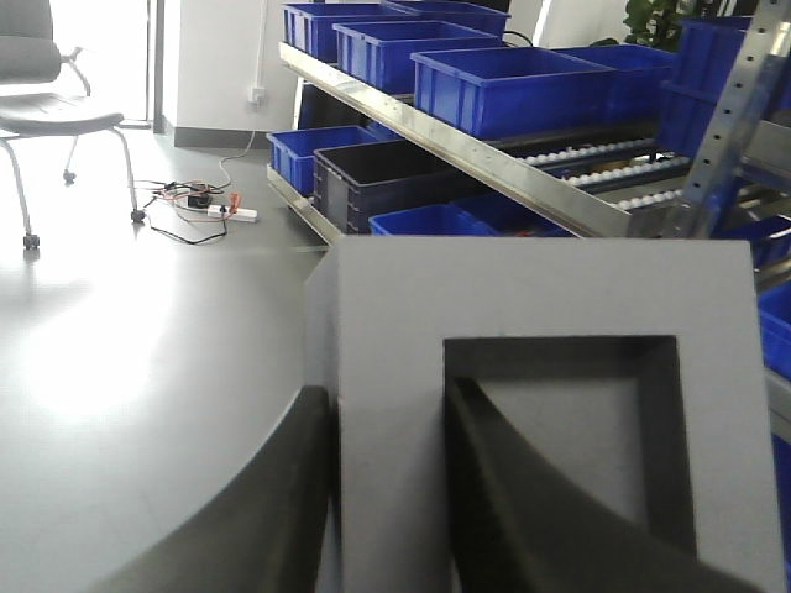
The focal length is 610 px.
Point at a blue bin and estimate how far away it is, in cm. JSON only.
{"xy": [501, 92], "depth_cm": 152.8}
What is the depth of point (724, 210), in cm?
119.5
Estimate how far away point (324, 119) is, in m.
3.16
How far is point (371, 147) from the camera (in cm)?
231.0
